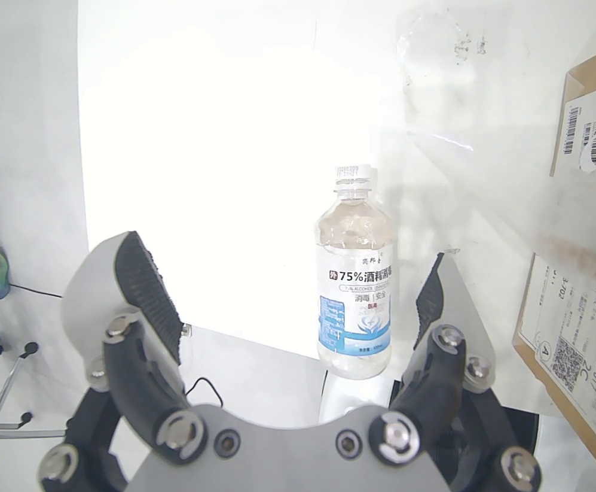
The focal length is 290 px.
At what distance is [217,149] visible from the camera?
0.957 ft

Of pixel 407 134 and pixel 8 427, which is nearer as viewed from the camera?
pixel 407 134

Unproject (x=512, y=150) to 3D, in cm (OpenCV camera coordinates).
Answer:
(17.4, -7.7, 22.7)

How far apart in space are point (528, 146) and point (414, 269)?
135mm

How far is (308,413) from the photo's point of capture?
110.2 cm

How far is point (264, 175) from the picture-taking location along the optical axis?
285 millimetres

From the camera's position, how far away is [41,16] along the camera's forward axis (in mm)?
984

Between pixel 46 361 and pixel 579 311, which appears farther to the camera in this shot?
pixel 46 361

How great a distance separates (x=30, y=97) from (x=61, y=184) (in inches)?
14.95

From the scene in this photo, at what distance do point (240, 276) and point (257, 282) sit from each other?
0.067 feet

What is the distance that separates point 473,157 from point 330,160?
0.395ft

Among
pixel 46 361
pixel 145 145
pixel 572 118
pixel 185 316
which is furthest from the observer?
pixel 46 361

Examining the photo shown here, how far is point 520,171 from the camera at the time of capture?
0.23 m

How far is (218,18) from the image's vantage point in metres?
0.26

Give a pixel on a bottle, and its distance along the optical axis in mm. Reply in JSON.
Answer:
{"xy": [354, 294], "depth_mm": 213}

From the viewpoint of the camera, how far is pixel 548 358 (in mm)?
206

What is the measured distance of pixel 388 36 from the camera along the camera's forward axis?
23.0cm

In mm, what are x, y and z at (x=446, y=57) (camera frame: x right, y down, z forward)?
(119, -151, 223)
